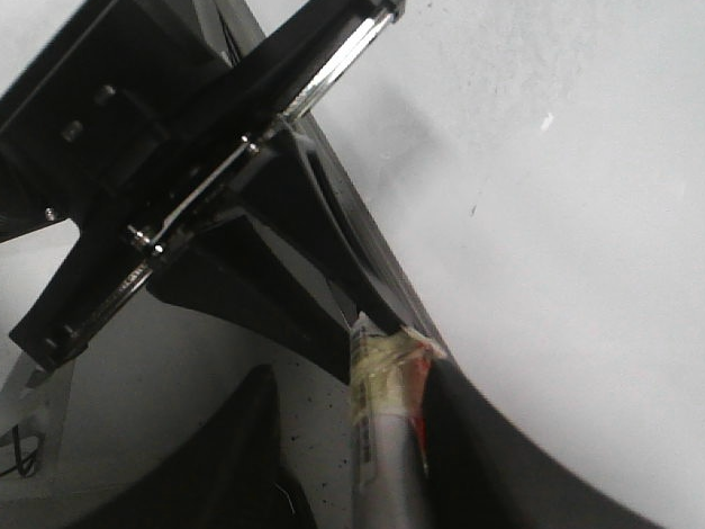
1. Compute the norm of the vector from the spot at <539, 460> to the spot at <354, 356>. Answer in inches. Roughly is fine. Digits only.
3
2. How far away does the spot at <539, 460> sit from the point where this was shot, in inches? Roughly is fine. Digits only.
3
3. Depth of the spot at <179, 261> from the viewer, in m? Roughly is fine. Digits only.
0.16
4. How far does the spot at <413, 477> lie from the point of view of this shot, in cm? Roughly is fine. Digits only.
10
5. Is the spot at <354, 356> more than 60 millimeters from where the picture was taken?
yes
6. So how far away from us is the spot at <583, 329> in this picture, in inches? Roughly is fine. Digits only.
8
